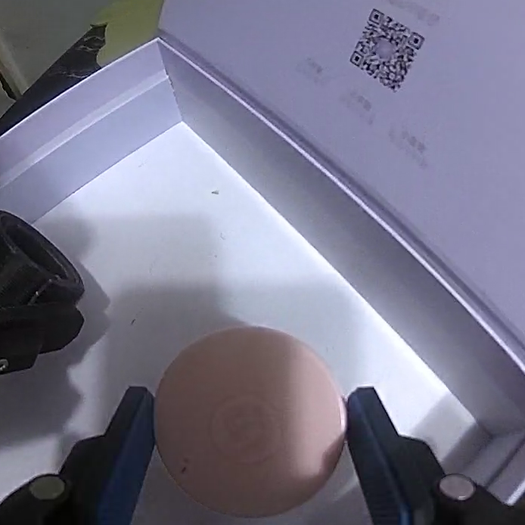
What's the actual width across the round pink pod at x=249, y=421? Give it in m. Just the number.
Answer: 0.047
What's the range from the camera to the round pink pod at x=249, y=421? Give it in m. Just the number.
Answer: 0.109
depth from camera for the open white box at x=503, y=456
Give it in m. Just the number.
Answer: 0.125
I'd like to know the distance between the round pink pod at x=249, y=421 and the open white box at x=503, y=456. Give it in m. Just the number.
Answer: 0.086
